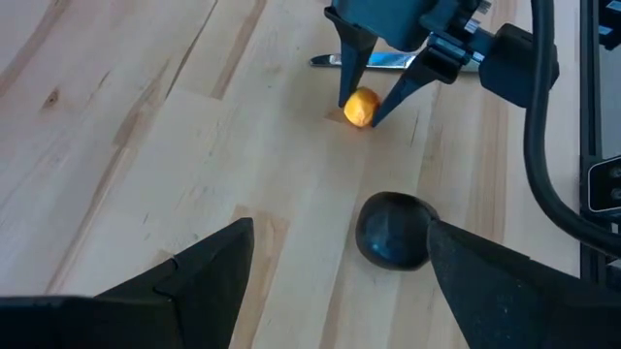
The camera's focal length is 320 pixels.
Relative to my gripper, is the black round fruit on the left or the right? Answer: right
